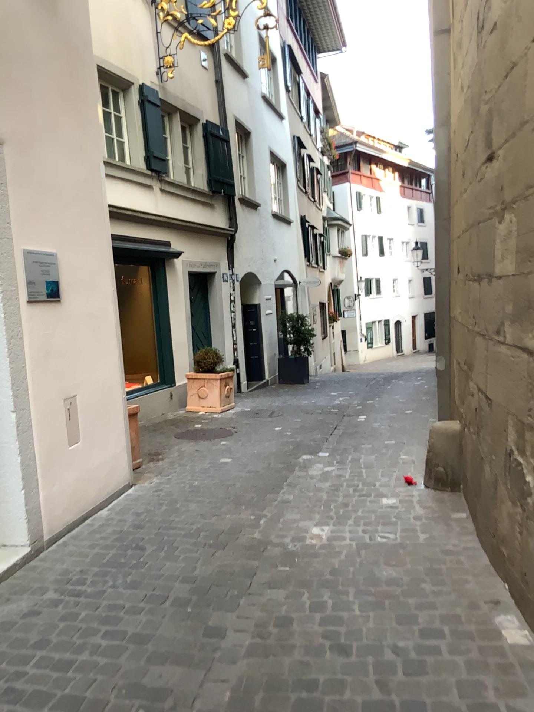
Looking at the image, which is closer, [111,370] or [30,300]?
[30,300]

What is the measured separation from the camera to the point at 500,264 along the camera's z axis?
2721mm

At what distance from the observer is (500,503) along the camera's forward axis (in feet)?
8.90

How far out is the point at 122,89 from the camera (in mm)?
4859

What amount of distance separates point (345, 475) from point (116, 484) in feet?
5.76

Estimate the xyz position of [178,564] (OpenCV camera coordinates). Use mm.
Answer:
(-464, 1145, 3117)

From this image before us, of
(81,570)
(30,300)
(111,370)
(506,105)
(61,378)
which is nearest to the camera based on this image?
(506,105)

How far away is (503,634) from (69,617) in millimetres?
1812

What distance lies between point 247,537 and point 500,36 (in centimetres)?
287

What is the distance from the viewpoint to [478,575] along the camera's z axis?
278 cm

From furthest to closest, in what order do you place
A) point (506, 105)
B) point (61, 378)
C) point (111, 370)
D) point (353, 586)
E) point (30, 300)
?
point (111, 370) → point (61, 378) → point (30, 300) → point (353, 586) → point (506, 105)

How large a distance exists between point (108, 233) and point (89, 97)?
0.94m

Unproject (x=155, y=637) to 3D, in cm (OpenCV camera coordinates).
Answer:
(-46, 119, 244)

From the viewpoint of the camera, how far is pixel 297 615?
101 inches

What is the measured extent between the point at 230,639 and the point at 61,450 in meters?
1.74

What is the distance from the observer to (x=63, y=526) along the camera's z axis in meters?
3.62

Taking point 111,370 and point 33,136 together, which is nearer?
point 33,136

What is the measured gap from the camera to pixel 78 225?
12.8 ft

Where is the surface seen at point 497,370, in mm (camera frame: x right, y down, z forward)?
(1109, 104, 2816)

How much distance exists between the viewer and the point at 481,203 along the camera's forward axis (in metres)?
2.99

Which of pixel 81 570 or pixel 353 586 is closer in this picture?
pixel 353 586

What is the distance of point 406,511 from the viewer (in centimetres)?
375

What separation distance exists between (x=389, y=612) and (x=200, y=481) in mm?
2360
